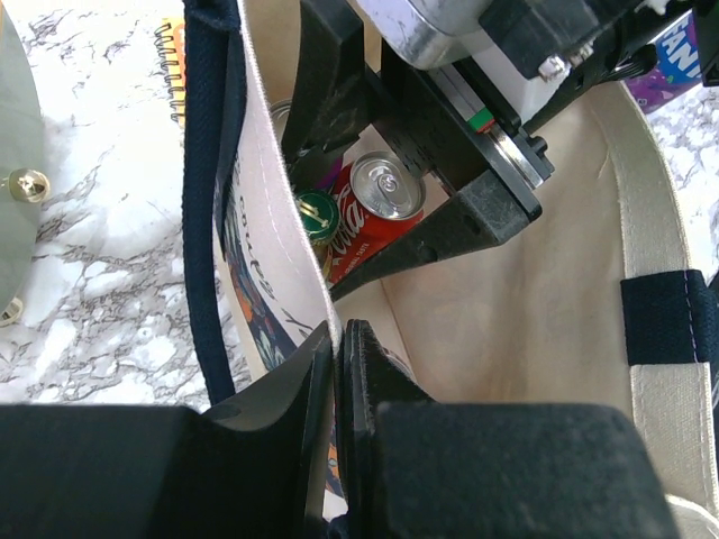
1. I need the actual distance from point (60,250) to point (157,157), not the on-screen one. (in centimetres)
Around 10.7 cm.
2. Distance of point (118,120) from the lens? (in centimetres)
Around 37.0 cm.
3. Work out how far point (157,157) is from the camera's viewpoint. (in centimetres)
Around 37.2 cm.
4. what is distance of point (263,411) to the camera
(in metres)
Around 0.074 m.
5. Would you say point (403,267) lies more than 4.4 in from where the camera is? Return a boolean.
True
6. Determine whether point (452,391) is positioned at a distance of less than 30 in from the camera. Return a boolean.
True
